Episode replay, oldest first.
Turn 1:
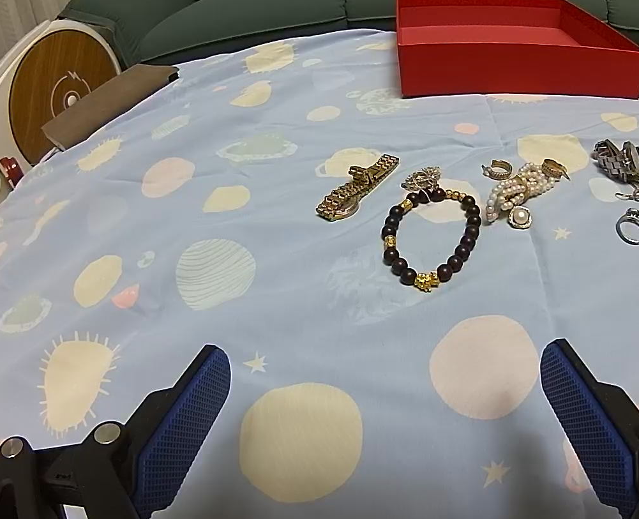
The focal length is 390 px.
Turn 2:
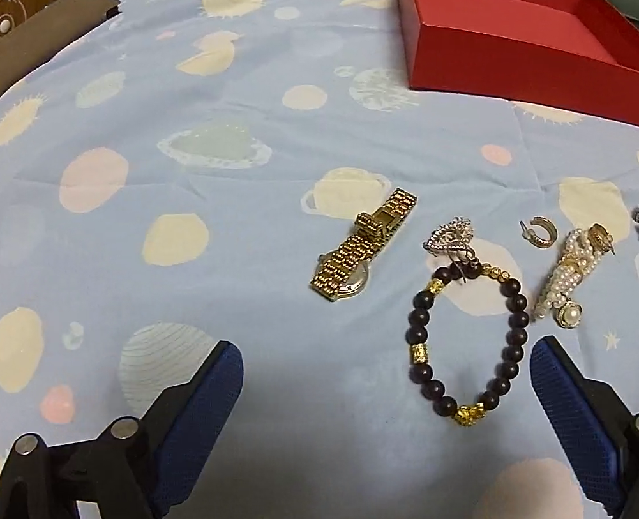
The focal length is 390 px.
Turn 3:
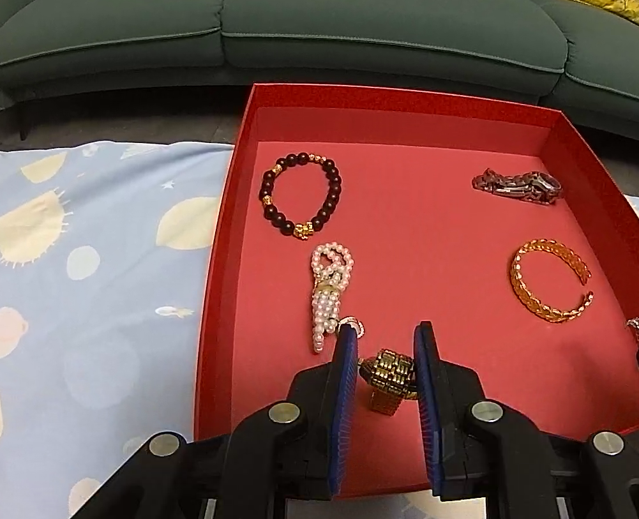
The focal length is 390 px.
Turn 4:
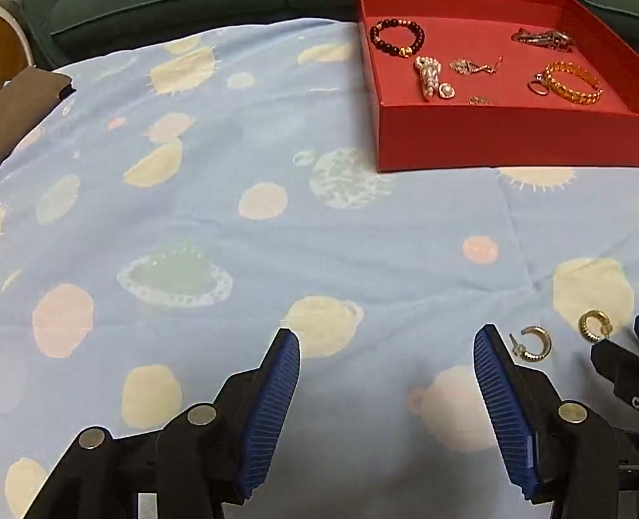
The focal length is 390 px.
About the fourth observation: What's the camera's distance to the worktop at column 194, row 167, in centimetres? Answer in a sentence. The worktop at column 194, row 167 is at a depth of 24.7 centimeters.
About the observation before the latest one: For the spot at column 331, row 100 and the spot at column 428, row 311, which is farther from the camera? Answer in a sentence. Of the spot at column 331, row 100 and the spot at column 428, row 311, the camera is farther from the spot at column 331, row 100.
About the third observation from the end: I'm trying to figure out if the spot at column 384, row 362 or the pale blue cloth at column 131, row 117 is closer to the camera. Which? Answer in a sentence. Between the spot at column 384, row 362 and the pale blue cloth at column 131, row 117, the one closer to the camera is the spot at column 384, row 362.
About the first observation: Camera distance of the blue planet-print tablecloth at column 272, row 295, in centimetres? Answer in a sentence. The blue planet-print tablecloth at column 272, row 295 lies at roughly 20.3 centimeters from the camera.
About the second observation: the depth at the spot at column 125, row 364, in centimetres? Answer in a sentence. Seen from the camera, the spot at column 125, row 364 lies at a depth of 15.2 centimeters.
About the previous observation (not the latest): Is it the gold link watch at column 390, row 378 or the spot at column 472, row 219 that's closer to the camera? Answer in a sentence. Comparing the gold link watch at column 390, row 378 and the spot at column 472, row 219, the smaller distance from the camera belongs to the gold link watch at column 390, row 378.
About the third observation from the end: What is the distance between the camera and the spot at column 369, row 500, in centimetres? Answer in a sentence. Looking through the camera, the spot at column 369, row 500 is about 12.3 centimeters away.
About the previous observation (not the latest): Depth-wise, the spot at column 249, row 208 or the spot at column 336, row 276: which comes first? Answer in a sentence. Of the spot at column 249, row 208 and the spot at column 336, row 276, the shallower in depth is the spot at column 336, row 276.
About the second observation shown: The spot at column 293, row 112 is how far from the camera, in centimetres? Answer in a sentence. The spot at column 293, row 112 has a depth from the camera of 23.5 centimeters.
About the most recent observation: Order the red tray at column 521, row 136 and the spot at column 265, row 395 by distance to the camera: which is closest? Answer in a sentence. Comparing how far the red tray at column 521, row 136 and the spot at column 265, row 395 are from the camera, the nearer is the spot at column 265, row 395.
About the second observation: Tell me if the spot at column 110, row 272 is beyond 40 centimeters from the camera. Nope
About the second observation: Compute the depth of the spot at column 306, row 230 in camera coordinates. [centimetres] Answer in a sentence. The spot at column 306, row 230 sits 18.6 centimeters from the camera.
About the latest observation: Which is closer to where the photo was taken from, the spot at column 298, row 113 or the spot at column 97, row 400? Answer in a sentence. Between the spot at column 298, row 113 and the spot at column 97, row 400, the lens is nearest to the spot at column 97, row 400.
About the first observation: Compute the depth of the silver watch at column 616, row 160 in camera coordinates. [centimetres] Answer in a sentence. The distance from the camera to the silver watch at column 616, row 160 comes out to 20.1 centimeters.
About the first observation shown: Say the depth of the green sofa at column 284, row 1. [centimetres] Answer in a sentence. The estimated depth of the green sofa at column 284, row 1 from the camera is 93.0 centimeters.
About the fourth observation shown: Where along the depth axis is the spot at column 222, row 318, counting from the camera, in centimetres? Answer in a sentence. By my estimate, the spot at column 222, row 318 is 19.2 centimeters from the camera.
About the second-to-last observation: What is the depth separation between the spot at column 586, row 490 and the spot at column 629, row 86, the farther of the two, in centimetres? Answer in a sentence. From the viewpoint, the spot at column 629, row 86 is farther than the spot at column 586, row 490 by approximately 55.2 centimeters.
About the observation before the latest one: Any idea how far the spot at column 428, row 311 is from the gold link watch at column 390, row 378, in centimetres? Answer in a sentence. The actual distance between the spot at column 428, row 311 and the gold link watch at column 390, row 378 is close to 8.8 centimeters.
